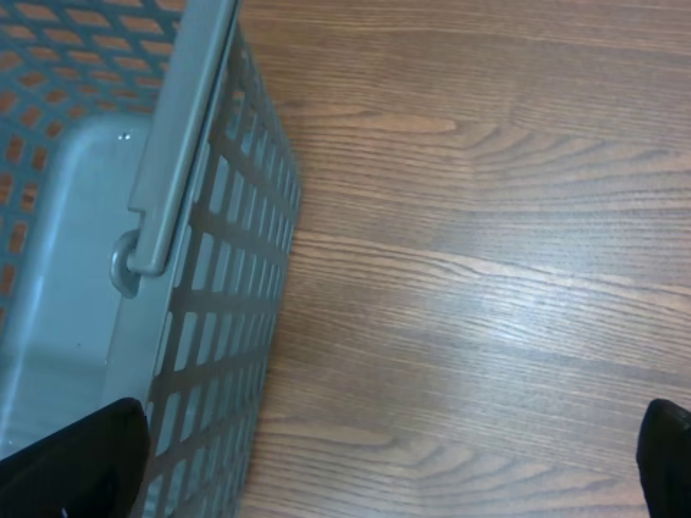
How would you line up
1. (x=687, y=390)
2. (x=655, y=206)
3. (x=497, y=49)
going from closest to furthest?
(x=687, y=390)
(x=655, y=206)
(x=497, y=49)

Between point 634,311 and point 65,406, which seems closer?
point 634,311

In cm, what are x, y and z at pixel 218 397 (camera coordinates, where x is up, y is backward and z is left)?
(-8.0, -27.4, 7.2)

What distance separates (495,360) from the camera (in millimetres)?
387

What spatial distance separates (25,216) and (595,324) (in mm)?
509

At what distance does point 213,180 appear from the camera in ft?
0.69

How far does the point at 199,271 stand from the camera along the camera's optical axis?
0.717ft

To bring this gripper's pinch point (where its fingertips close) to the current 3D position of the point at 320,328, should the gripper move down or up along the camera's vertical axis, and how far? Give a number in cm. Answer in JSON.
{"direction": "down", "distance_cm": 2.8}

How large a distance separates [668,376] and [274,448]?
0.34m

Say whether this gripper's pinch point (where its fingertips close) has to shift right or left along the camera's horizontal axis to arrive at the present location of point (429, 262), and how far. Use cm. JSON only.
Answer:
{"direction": "right", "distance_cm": 6.7}

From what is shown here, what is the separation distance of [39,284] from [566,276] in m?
0.48

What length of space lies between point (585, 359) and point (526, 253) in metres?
0.10

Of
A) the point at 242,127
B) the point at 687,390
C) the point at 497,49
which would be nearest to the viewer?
the point at 242,127

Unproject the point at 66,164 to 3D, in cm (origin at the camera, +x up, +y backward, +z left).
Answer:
(9.0, -46.9, 26.5)

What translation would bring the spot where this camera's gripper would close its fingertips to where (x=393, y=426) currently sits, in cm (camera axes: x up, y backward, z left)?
(-10.9, -30.0, -3.4)

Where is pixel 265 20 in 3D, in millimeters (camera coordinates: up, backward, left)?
(234, -466, 78)

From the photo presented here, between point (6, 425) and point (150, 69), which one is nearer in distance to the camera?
point (150, 69)

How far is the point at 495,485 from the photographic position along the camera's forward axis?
14.73 inches

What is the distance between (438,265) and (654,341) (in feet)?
0.63

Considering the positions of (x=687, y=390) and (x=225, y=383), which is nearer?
(x=225, y=383)

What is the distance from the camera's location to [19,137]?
420 mm

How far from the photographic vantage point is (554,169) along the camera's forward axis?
1.312 feet

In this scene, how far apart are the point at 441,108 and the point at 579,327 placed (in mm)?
229

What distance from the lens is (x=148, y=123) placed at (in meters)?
0.46

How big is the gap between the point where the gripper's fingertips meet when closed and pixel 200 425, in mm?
181

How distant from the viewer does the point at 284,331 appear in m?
0.42

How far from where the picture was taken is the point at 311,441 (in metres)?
0.41
